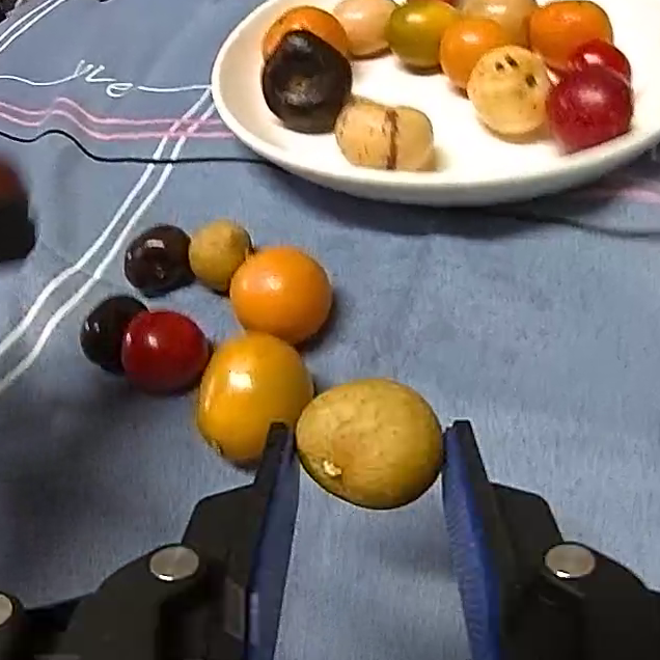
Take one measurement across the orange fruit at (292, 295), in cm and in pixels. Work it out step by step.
Actual span: about 3.7 cm
Endpoints: (233, 276), (330, 308)
Span in the image = sqrt((330 - 233)^2 + (308 - 276)^2) = 102 px
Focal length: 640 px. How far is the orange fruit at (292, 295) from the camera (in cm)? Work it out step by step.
Depth = focal length * actual span / span in the image = 640 * 3.7 / 102 = 23.2 cm
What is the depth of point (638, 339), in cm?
20.7
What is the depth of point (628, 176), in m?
0.257
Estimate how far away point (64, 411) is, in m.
0.229
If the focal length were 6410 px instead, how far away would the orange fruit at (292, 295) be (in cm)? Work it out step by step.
Depth = focal length * actual span / span in the image = 6410 * 3.7 / 102 = 232.5 cm
